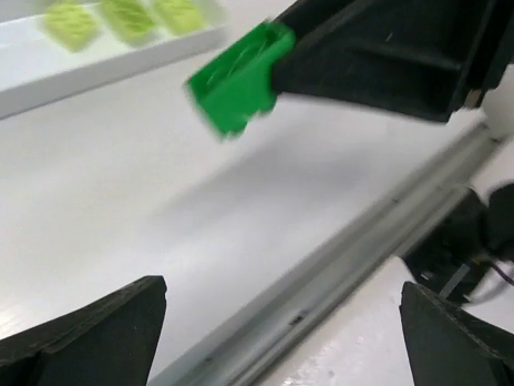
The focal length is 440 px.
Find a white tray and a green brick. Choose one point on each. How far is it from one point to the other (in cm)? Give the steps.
White tray: at (6, 69), depth ≈ 35.7 cm
Green brick: at (68, 22), depth ≈ 37.5 cm
Difference across the image ≈ 6.3 cm
Depth difference = 37.5 - 35.7 = 1.8 cm
Straight-line distance = sqrt(difference across the image^2 + depth difference^2) = sqrt(6.3^2 + 1.8^2) = 6.6 cm
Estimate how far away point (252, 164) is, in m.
0.466
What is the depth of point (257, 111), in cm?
18.0
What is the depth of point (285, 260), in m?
0.463
